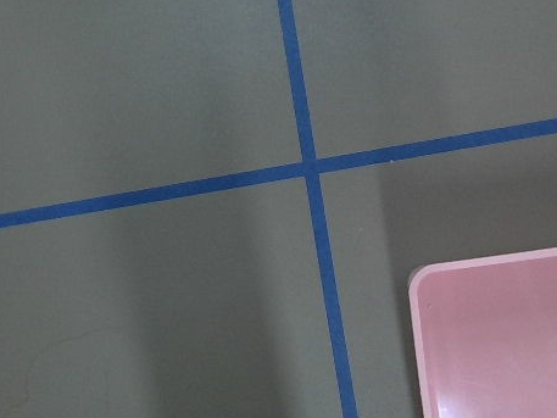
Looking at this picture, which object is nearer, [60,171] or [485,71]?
[485,71]

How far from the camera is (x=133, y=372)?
1.351 ft

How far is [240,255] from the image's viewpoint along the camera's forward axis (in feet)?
1.329

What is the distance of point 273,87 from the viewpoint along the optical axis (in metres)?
0.406

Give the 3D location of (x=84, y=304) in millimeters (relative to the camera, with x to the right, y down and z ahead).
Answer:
(-141, 69, 417)

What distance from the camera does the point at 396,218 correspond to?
393 mm

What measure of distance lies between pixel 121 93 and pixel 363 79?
0.577ft

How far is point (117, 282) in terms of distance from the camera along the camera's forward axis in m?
0.414

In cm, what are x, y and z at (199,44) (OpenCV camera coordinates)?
(-5.7, -11.9, 41.2)

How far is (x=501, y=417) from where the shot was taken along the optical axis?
1.245 feet

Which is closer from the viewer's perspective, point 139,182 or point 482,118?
point 482,118

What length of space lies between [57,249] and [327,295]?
19.9cm

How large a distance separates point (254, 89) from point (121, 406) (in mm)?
248

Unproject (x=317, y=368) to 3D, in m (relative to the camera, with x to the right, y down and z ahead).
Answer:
(0.028, 0.113, 0.397)

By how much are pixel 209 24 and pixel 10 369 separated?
0.954ft

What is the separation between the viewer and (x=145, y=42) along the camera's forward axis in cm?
41.7

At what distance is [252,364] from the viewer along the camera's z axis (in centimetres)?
40.2

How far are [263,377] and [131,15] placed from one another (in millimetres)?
279

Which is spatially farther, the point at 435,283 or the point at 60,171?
the point at 60,171

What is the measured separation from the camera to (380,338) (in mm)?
392

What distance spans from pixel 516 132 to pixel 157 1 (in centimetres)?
27.3
